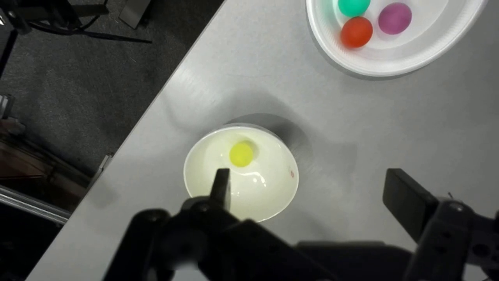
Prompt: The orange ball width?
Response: Approx. 1.6 inches

